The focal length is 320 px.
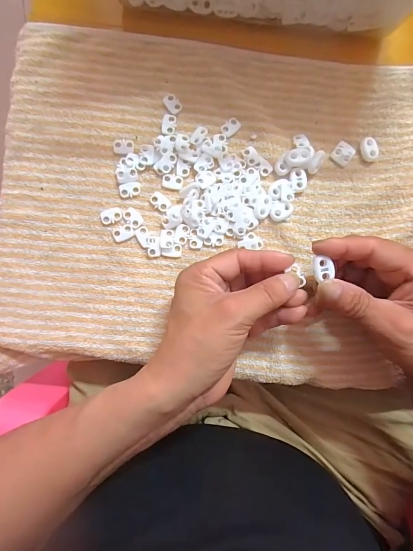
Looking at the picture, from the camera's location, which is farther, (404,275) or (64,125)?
(64,125)

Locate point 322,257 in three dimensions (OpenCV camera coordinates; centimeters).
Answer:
(8.7, -1.4, 24.0)

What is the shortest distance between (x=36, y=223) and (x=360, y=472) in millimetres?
406

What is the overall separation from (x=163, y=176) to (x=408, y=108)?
244mm

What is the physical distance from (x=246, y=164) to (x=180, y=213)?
76 mm

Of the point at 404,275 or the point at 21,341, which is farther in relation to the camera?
the point at 21,341

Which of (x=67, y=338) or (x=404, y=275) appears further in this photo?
(x=67, y=338)

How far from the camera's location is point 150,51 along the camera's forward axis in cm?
29.0

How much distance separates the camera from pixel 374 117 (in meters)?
0.302

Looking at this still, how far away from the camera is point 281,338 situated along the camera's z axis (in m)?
0.290

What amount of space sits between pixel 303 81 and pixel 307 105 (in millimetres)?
23

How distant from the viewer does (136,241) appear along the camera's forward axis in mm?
288

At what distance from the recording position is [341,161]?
0.296 metres

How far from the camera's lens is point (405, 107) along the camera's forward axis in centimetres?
30.4

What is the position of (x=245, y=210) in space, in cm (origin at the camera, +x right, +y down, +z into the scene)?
(3.5, -5.9, 28.9)

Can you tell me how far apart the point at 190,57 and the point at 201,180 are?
11.6cm

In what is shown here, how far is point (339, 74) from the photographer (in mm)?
301

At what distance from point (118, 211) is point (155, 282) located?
72mm

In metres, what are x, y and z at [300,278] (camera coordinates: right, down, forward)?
(0.071, 0.003, 0.242)

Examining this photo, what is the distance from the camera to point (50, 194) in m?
0.285

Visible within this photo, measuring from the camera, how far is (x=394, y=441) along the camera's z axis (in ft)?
1.079
